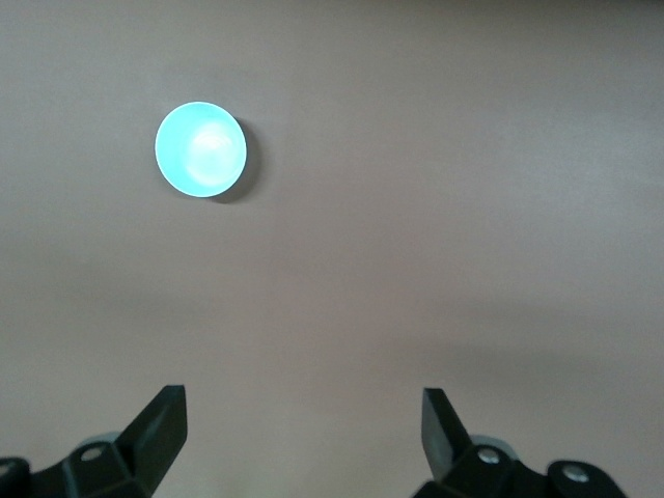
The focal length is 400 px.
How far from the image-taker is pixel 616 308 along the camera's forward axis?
56.0 cm

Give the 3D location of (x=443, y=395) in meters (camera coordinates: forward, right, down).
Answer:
(0.139, 0.038, 0.050)

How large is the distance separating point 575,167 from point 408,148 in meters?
0.226

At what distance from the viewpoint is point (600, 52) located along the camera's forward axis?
0.513 metres

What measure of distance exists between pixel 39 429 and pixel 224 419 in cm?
30.1

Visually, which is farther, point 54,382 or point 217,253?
point 54,382

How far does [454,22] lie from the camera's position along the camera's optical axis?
51.6 centimetres

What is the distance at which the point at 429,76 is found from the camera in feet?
1.732

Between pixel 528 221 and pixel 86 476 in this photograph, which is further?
pixel 528 221

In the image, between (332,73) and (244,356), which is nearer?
(332,73)

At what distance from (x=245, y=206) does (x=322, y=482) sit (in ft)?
1.450

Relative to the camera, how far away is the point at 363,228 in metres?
0.562

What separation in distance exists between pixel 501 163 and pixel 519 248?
4.72 inches

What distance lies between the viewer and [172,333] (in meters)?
0.599

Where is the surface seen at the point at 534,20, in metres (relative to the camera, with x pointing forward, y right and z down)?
(0.512, 0.258, -0.297)

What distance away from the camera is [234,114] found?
54.8 cm

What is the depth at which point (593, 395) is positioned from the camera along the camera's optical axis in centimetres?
57.9
